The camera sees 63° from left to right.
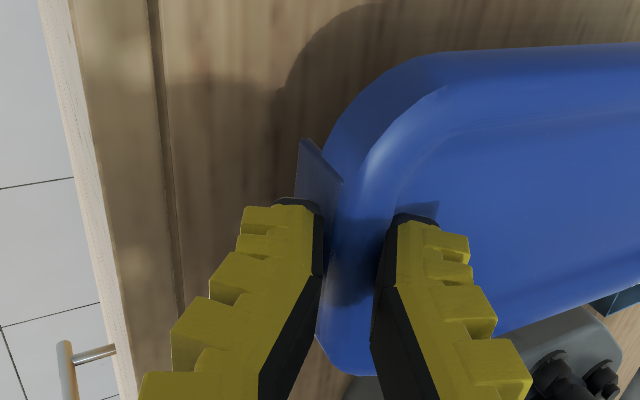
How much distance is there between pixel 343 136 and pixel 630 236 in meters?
0.14

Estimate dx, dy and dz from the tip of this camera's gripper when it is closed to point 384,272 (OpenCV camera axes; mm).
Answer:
(7, -4, -9)

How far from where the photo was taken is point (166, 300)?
18.2 centimetres

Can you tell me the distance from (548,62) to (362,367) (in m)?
0.10

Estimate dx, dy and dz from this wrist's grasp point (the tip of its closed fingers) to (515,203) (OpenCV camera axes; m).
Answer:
(0.049, -0.018, 0.029)

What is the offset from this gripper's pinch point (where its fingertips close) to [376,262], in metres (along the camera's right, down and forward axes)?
(0.007, -0.004, 0.009)

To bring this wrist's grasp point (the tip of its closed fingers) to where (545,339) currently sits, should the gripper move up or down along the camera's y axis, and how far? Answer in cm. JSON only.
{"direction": "down", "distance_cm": 4.4}

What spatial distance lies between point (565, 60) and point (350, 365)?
0.324ft

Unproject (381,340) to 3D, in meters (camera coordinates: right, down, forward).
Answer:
(0.013, 0.029, 0.108)

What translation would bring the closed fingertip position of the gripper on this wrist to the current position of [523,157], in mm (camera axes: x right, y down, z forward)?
(48, -30, 19)

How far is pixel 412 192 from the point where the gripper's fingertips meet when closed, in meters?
0.03

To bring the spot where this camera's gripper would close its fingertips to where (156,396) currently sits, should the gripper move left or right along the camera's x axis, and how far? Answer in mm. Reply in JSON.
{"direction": "left", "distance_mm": 31}

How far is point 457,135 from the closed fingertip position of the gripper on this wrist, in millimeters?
42

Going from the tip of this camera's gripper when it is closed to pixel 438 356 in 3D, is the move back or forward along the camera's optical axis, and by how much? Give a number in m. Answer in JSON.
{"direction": "back", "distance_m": 0.029}

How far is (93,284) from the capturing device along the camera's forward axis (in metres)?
1.05

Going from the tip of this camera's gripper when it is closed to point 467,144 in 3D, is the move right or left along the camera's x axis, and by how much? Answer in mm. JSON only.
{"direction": "right", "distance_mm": 29}

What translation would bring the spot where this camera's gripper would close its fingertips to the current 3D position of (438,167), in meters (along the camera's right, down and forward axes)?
(0.022, -0.027, 0.006)

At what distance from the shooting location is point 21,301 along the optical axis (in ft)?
3.27

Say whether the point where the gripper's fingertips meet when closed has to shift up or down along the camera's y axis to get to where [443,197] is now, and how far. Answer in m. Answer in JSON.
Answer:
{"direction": "up", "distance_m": 0.020}

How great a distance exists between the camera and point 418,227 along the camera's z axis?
123 millimetres
